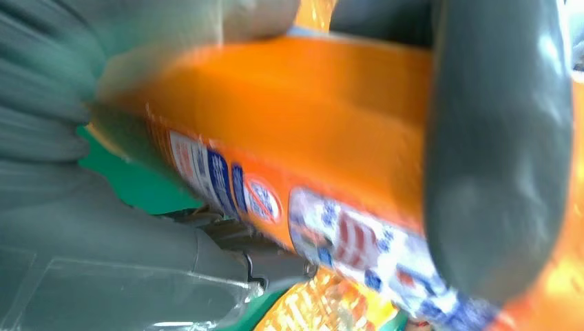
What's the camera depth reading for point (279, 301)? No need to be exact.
372 millimetres.
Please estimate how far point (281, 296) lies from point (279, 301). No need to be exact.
7 millimetres.
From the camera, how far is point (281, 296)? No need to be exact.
372 millimetres.
